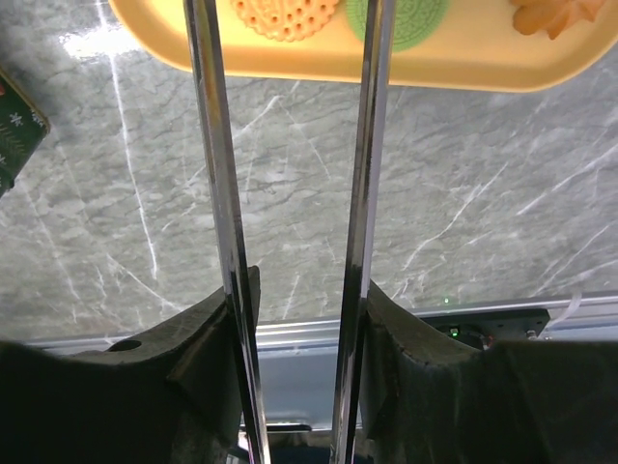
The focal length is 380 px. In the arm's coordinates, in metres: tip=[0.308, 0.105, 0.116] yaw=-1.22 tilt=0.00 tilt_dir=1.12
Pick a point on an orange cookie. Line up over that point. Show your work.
Orange cookie: pixel (282, 19)
Going straight down, the gripper lands at: (308, 121)
Error right in the picture: about -0.009 m
Error up in the picture: about 0.061 m
Picture right, in the arm's axes = (cos(yaw), sin(yaw)) = (cos(-1.22), sin(-1.22)) = (0.344, -0.939)
Picture up, in the arm's axes = (-sin(yaw), cos(yaw)) = (0.939, 0.344)
Move = error right * picture right + error up * picture up = -0.009 * (0.344, -0.939) + 0.061 * (0.939, 0.344) = (0.054, 0.029) m
Target = tip + move = (0.308, 0.105) + (0.054, 0.029) = (0.362, 0.134) m
Length of the move = sqrt(0.054^2 + 0.029^2) = 0.061 m
Lined up to begin with (within 0.02 m)? 0.061 >= 0.02, so no
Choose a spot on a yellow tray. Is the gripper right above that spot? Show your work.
Yellow tray: pixel (475, 50)
Going straight down, the gripper lands at: (308, 121)
Error right in the picture: about 0.082 m
Error up in the picture: about 0.041 m
Picture right, in the arm's axes = (cos(yaw), sin(yaw)) = (cos(-1.22), sin(-1.22)) = (0.344, -0.939)
Picture up, in the arm's axes = (-sin(yaw), cos(yaw)) = (0.939, 0.344)
Move = error right * picture right + error up * picture up = 0.082 * (0.344, -0.939) + 0.041 * (0.939, 0.344) = (0.067, -0.063) m
Target = tip + move = (0.308, 0.105) + (0.067, -0.063) = (0.375, 0.042) m
Length of the move = sqrt(0.067^2 + (-0.063)^2) = 0.092 m
Lined up (within 0.02 m)? 0.092 >= 0.02, so no
